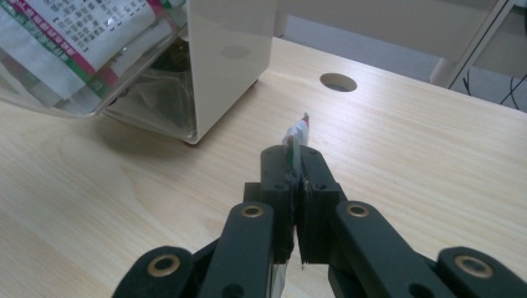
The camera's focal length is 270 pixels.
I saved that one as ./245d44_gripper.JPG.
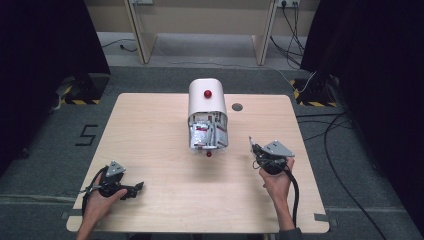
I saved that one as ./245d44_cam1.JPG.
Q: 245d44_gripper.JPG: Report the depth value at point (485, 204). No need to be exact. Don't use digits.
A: Two hundred twenty-nine millimetres.
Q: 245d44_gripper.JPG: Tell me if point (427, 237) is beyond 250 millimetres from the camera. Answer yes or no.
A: No.
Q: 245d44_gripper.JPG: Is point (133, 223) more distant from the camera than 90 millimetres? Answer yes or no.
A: Yes.
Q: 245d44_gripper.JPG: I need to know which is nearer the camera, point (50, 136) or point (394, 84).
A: Point (50, 136).
